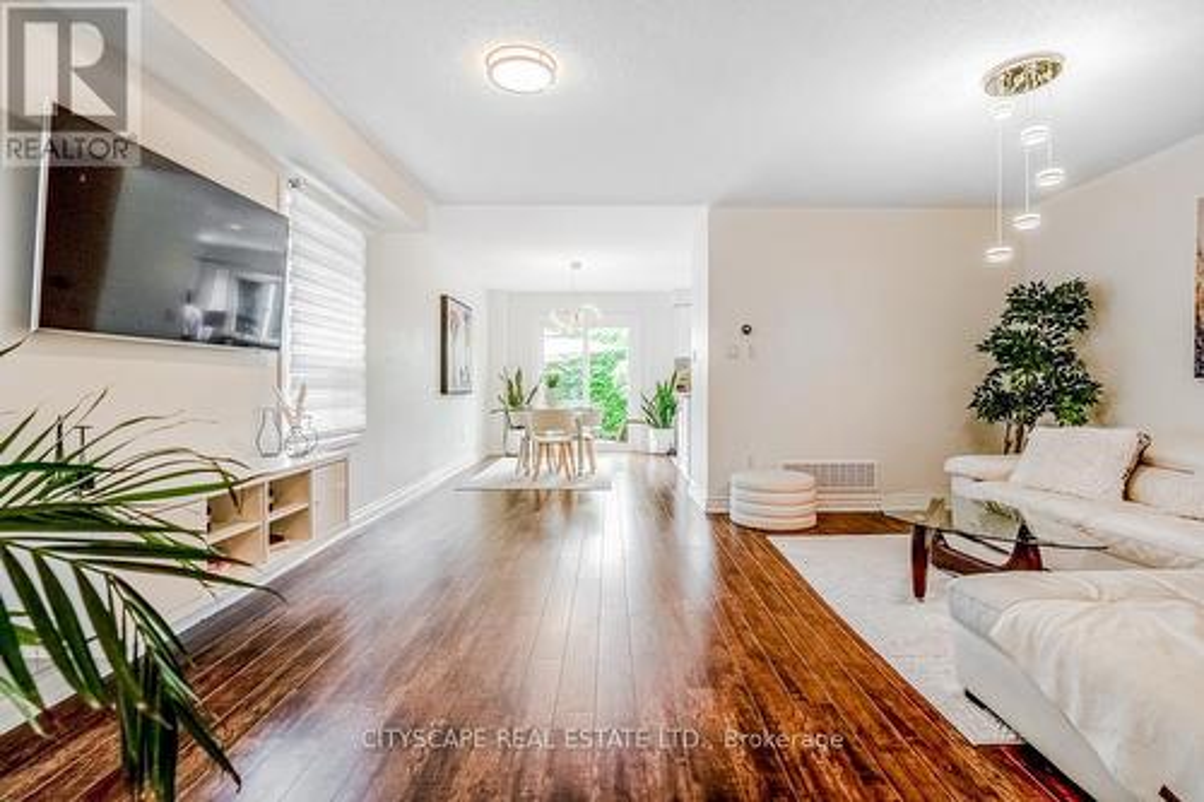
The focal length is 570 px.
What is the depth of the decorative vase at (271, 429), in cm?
319.3
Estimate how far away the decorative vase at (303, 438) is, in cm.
331.6
